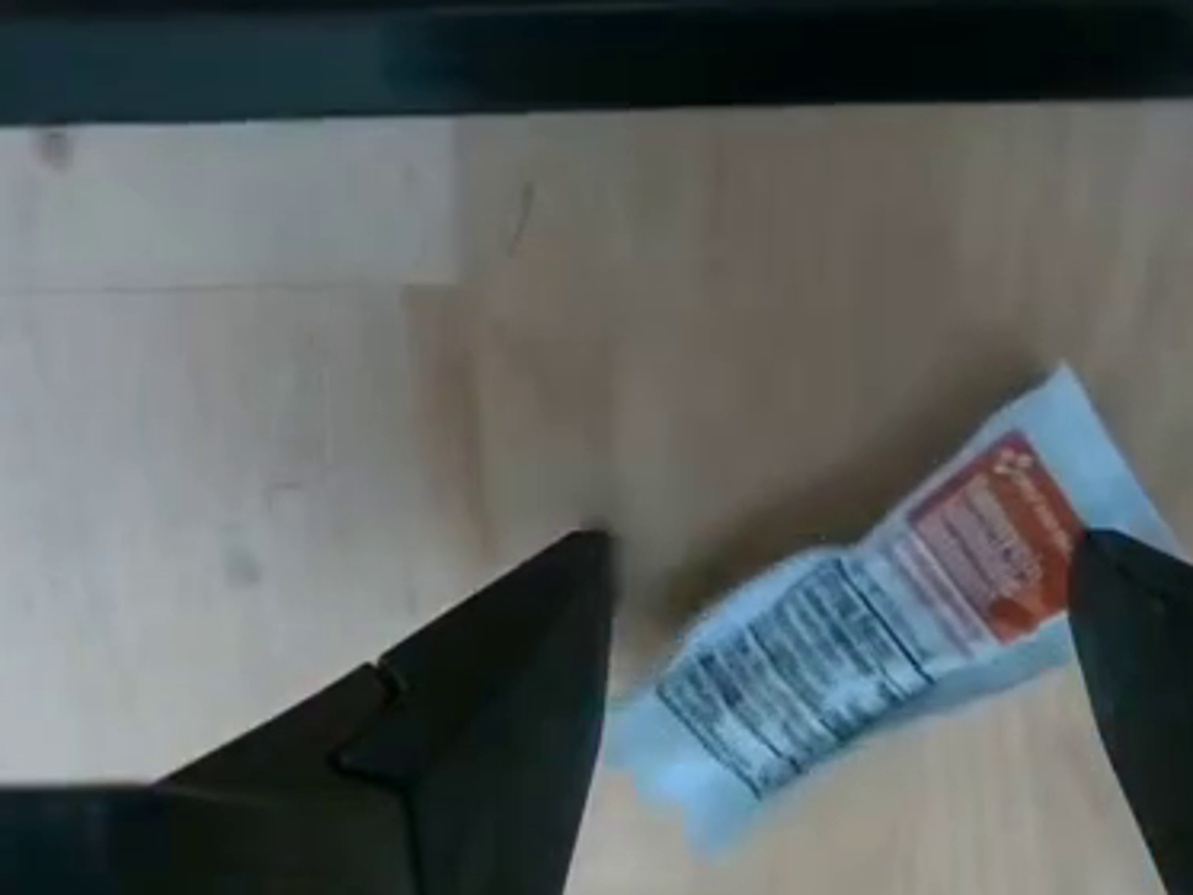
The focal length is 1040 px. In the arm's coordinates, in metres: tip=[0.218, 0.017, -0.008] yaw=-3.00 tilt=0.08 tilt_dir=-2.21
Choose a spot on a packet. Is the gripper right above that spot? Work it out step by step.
Packet: pixel (900, 624)
Where the gripper would land: (837, 564)
Error right in the picture ≈ 0.006 m
Error up in the picture ≈ -0.006 m
Picture right, in the arm's axes = (cos(yaw), sin(yaw)) = (cos(-3.00), sin(-3.00)) = (-0.990, -0.141)
Picture up, in the arm's axes = (-sin(yaw), cos(yaw)) = (0.141, -0.990)
Move = error right · picture right + error up · picture up = 0.006 · (-0.990, -0.141) + (-0.006) · (0.141, -0.990) = (-0.007, 0.005) m
New position = tip + move = (0.218, 0.017) + (-0.007, 0.005) = (0.211, 0.022) m
Length of the move = √((-0.007)² + 0.005²) = 0.009 m
Lined up (within 0.02 m)? 0.009 < 0.02, so yes
